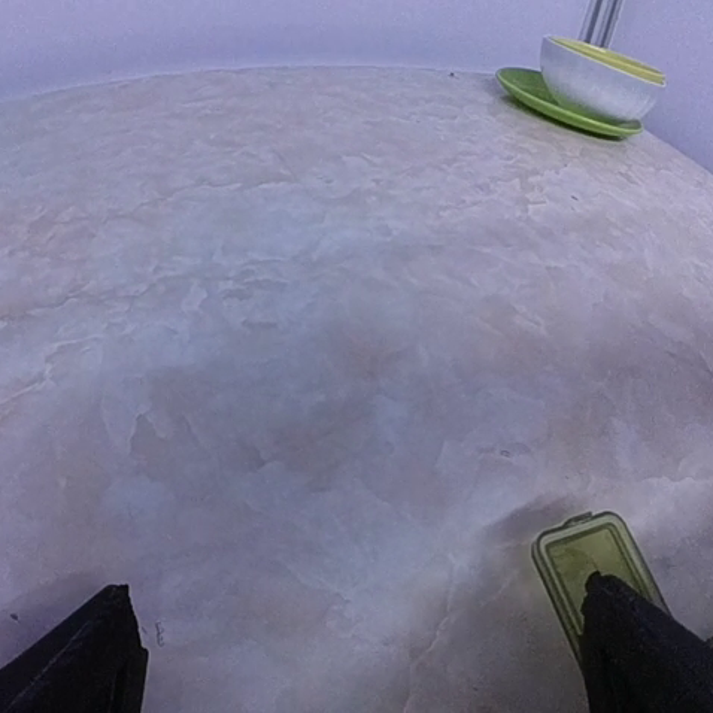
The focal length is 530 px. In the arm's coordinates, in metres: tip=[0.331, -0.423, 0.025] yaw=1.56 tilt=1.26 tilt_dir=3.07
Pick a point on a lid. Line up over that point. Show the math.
Lid: at (592, 542)
Going straight down, the gripper lands at: (344, 642)
Offset right in the image ≈ 0.058 m
Offset up in the image ≈ 0.017 m
Image right, in the arm's axes = (cos(yaw), sin(yaw)) = (cos(1.56), sin(1.56)) = (0.011, 1.000)
Image up, in the arm's axes = (-sin(yaw), cos(yaw)) = (-1.000, 0.011)
Move = offset right × image right + offset up × image up = 0.058 × (0.011, 1.000) + 0.017 × (-1.000, 0.011) = (-0.016, 0.058) m
Target = tip + move = (0.331, -0.423) + (-0.016, 0.058) = (0.315, -0.365) m
Distance to move = √((-0.016)² + 0.058²) = 0.060 m
Lined up already (within 0.02 m)? 0.060 ≥ 0.02, so no
